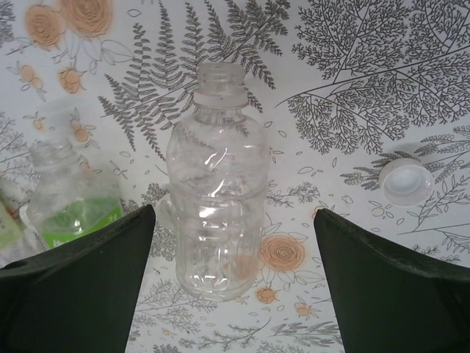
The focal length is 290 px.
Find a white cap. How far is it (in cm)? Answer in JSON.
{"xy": [405, 182], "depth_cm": 18.6}
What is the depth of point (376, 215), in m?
0.214
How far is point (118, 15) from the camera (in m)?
0.193
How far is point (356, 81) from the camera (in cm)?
17.8
